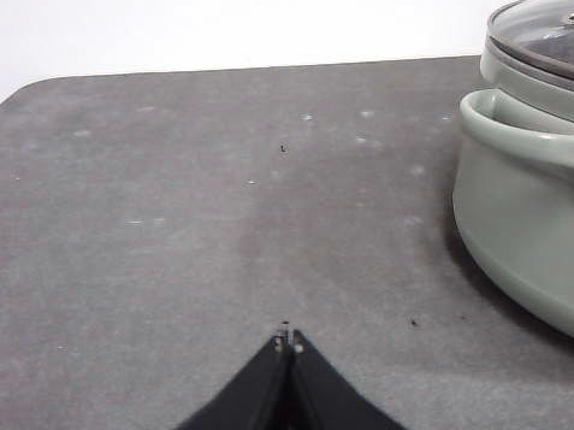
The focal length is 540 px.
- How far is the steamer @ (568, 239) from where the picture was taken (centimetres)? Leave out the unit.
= 24.8
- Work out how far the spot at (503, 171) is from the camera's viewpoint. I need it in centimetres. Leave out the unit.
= 27.1
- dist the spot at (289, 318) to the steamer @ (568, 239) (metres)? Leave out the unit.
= 0.152
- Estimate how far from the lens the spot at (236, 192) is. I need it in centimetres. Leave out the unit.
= 45.7
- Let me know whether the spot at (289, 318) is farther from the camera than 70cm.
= no
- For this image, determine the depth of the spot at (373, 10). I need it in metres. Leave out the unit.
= 0.749
